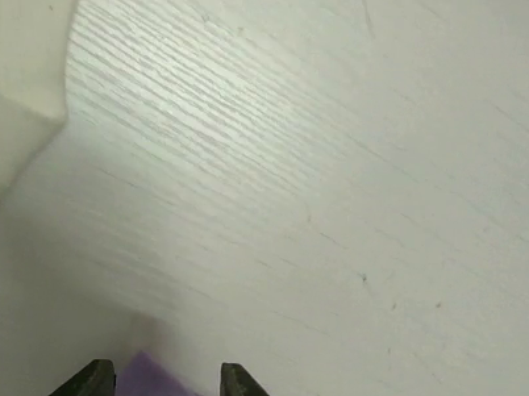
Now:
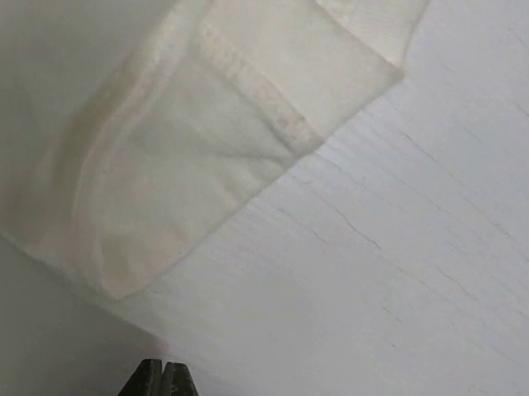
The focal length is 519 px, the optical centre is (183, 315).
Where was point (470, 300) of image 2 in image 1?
[218, 303]
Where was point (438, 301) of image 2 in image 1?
[186, 308]
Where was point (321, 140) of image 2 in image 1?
[2, 183]
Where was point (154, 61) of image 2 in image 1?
out of view
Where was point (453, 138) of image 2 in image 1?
[144, 163]
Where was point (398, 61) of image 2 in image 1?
[53, 108]
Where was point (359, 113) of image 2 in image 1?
[47, 155]
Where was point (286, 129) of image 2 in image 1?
out of view
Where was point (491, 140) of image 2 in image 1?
[181, 160]
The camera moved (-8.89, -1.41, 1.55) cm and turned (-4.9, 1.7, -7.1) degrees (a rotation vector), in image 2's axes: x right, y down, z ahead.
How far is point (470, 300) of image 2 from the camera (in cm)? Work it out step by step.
In image 1: (218, 303)
Lens distortion: small
Without the rotation = (218, 303) rotated by (4.9, -1.7, 7.1) degrees = (207, 262)
Parallax in x = 207 - 470 = -263 px
Pixels from centre = 207 - 183 = 24 px
Depth = (focal length * move right - pixels from centre * move ahead) / parallax = (519 * (-8.89) - 24 * 1.55) / (-263) = (-4613.91 - 37.2) / (-263) = -4651.11 / (-263) = 17.7 cm
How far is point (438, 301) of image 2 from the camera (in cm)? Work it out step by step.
In image 1: (186, 308)
Lens distortion: small
Without the rotation = (186, 308) rotated by (4.9, -1.7, 7.1) degrees = (174, 263)
Parallax in x = 174 - 438 = -264 px
Pixels from centre = 174 - 183 = -9 px
Depth = (focal length * move right - pixels from centre * move ahead) / parallax = (519 * (-8.89) - (-9) * 1.55) / (-264) = (-4613.91 - (-13.95)) / (-264) = -4599.96 / (-264) = 17.4 cm
